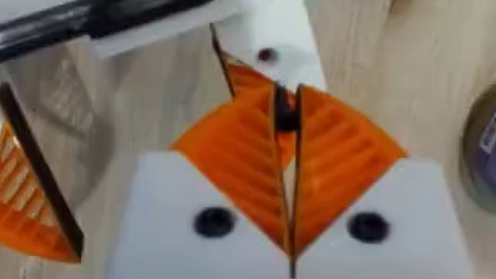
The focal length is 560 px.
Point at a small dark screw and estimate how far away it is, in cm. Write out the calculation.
Position in the image: (368, 223)
Endpoints: (348, 227), (389, 227)
Span in the image = 389 - 348 = 41 px
True span ≈ 1.0 cm
Distance from the camera = focal length × true span / span in the image = 560 × 1.0 / 41 = 13.7 cm
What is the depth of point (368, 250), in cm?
12.7
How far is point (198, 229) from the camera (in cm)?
13.7
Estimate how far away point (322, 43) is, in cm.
43.4
